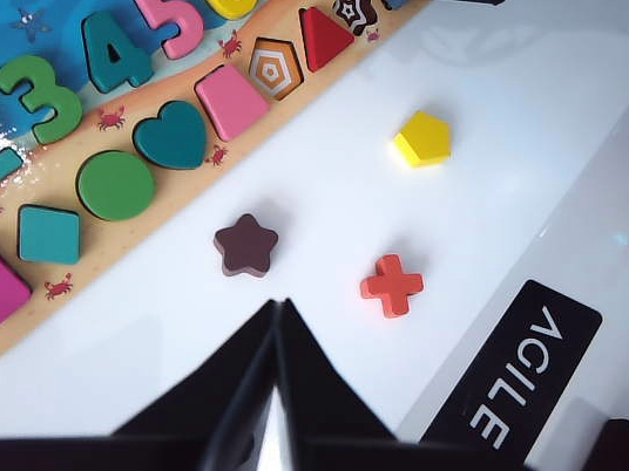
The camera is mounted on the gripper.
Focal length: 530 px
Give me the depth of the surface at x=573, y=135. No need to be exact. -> approx. 385mm
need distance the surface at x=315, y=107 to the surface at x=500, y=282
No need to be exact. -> approx. 173mm
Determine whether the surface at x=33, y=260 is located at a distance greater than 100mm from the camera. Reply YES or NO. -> YES
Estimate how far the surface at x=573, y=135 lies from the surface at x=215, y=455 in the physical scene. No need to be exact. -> approx. 376mm
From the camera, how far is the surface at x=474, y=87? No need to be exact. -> approx. 368mm
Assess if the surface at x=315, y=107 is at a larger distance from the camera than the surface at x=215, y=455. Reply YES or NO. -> YES
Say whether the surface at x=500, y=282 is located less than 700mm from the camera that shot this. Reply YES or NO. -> YES
